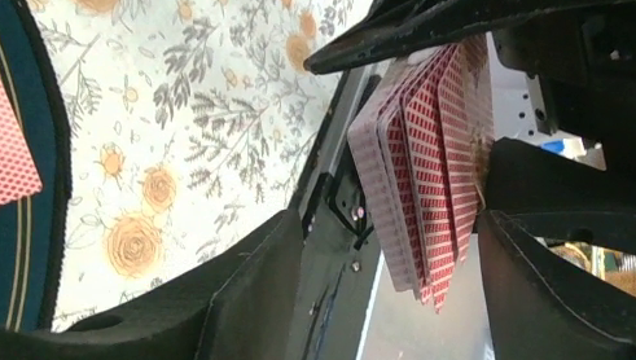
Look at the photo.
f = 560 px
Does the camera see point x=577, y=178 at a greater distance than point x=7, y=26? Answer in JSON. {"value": false}
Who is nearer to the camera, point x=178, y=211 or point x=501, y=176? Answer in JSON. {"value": "point x=501, y=176"}
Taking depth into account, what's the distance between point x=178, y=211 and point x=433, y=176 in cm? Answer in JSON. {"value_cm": 27.9}
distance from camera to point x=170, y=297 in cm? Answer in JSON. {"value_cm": 9.0}
